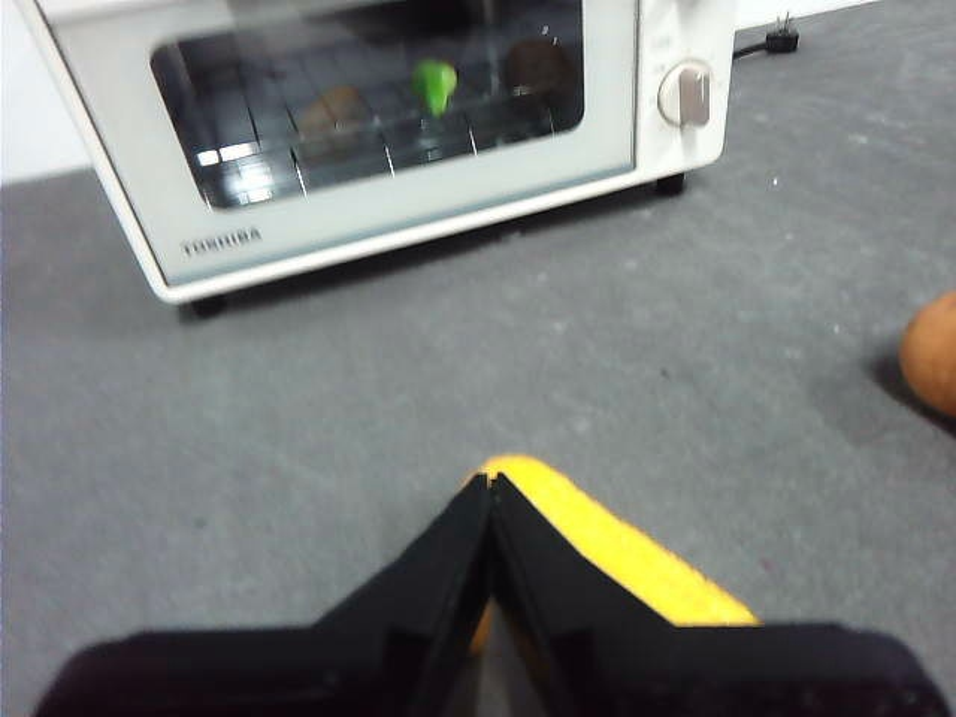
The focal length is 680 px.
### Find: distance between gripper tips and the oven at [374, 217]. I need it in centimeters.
30.4 centimeters

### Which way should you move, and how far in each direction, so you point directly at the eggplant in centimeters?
left 3.0 centimeters, up 8.3 centimeters

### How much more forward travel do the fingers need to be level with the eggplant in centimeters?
30.1 centimeters

